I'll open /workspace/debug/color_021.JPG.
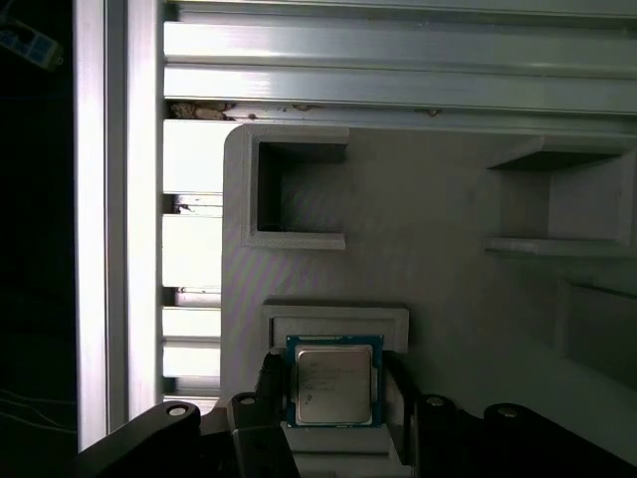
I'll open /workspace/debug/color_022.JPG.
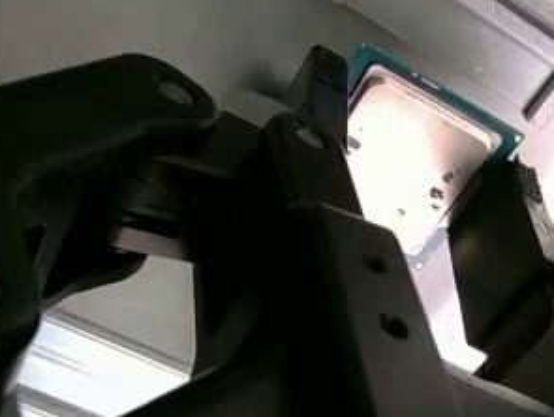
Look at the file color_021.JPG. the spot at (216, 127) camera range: 16.6 centimeters
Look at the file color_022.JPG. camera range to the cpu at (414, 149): 15.1 centimeters
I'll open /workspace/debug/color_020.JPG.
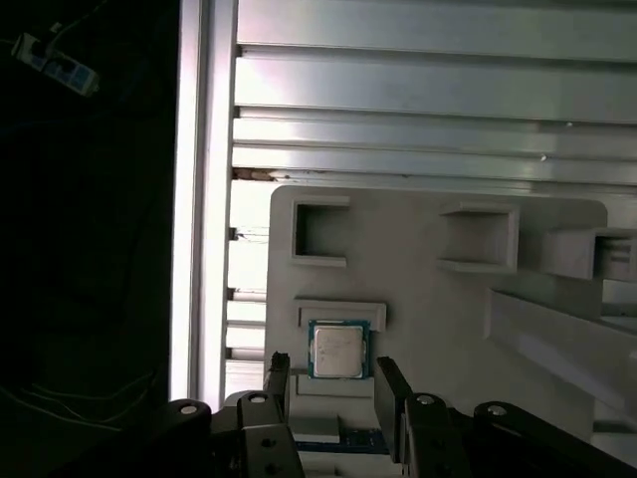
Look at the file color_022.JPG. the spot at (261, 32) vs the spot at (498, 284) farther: the spot at (261, 32)
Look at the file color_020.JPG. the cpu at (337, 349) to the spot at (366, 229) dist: 7.8 centimeters
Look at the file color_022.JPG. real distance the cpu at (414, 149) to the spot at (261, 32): 4.7 centimeters
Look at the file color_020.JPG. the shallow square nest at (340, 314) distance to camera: 24.5 centimeters
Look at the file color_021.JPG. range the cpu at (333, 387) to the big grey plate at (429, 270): 6.1 centimeters
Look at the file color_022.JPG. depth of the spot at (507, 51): 16.1 centimeters
